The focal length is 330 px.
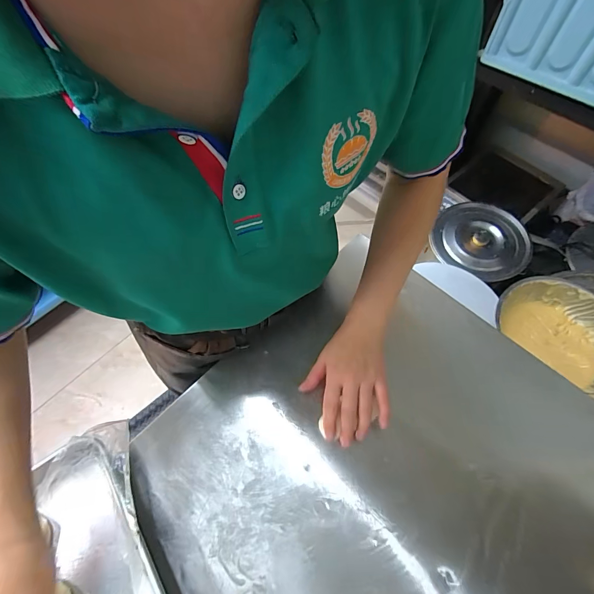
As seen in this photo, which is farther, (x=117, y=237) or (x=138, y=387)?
(x=138, y=387)

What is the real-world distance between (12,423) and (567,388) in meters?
0.669

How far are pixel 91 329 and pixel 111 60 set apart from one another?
5.086 ft

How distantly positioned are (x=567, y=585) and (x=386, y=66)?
0.571 meters

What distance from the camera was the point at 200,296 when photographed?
0.937ft

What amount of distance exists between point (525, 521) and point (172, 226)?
54.0cm

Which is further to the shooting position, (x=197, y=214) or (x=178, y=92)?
(x=197, y=214)

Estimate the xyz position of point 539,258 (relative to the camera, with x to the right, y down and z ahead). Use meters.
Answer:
(0.982, -0.158, 1.345)

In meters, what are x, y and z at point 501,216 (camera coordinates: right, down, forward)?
(0.716, -0.282, 1.167)

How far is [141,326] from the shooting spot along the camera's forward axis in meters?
0.469

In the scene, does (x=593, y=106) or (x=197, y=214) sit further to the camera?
(x=593, y=106)

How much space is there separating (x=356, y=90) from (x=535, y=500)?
1.720 ft

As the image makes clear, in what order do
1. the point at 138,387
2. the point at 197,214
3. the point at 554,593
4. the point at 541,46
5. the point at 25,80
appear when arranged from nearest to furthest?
the point at 25,80, the point at 197,214, the point at 554,593, the point at 541,46, the point at 138,387

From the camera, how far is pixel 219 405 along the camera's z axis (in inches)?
18.56

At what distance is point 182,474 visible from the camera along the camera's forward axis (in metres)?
0.429

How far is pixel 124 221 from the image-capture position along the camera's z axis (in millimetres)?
193

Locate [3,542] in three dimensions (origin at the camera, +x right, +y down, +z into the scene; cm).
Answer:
(-26.2, 21.9, 29.7)

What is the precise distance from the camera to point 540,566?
0.398 m

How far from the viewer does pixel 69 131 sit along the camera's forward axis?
158mm

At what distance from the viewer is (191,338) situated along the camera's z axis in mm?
451

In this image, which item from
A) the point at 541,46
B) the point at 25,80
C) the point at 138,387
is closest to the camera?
the point at 25,80

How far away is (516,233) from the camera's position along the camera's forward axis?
3.768 feet

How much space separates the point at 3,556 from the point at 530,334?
3.695 ft
